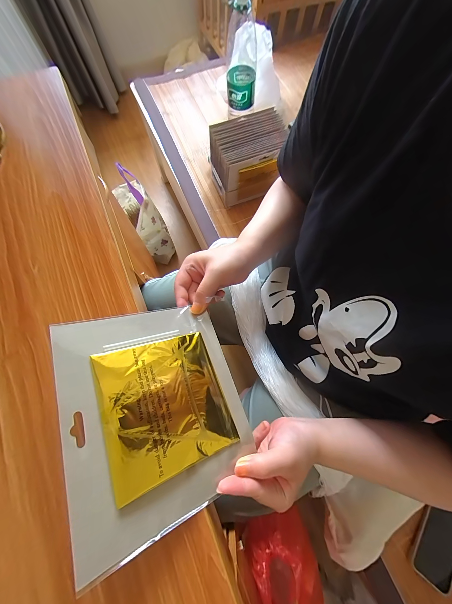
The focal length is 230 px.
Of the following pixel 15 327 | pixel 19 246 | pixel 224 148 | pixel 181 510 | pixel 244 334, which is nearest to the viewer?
pixel 181 510

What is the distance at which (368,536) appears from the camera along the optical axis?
415mm

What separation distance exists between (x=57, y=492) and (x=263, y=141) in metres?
0.749

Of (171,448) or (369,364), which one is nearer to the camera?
(171,448)

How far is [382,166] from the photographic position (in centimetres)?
19.0

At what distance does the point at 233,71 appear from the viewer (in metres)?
0.668

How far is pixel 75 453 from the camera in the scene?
0.181m

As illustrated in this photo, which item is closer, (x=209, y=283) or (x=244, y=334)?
(x=209, y=283)

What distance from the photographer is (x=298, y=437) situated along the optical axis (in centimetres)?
26.1

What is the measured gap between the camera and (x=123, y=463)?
188 millimetres

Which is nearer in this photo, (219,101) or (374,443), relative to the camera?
(374,443)

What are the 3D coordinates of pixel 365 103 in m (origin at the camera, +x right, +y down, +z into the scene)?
(0.114, -0.161, 0.186)

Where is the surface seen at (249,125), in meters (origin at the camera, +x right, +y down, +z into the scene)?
(0.063, -0.461, 0.598)

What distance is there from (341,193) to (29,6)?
174.6 cm

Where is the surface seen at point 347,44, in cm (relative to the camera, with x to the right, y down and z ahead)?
(9.7, -20.6, 18.3)

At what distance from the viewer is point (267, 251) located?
34.4cm

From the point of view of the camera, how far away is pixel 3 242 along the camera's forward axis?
290 millimetres

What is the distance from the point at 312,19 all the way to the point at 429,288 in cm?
139.7

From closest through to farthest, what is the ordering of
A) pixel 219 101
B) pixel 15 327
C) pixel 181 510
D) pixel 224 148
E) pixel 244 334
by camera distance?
pixel 181 510 → pixel 15 327 → pixel 244 334 → pixel 224 148 → pixel 219 101

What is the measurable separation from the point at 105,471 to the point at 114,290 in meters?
0.176

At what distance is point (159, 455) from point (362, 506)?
0.474 meters

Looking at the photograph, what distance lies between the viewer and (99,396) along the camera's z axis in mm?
206

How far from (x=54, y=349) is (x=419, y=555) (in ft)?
2.423
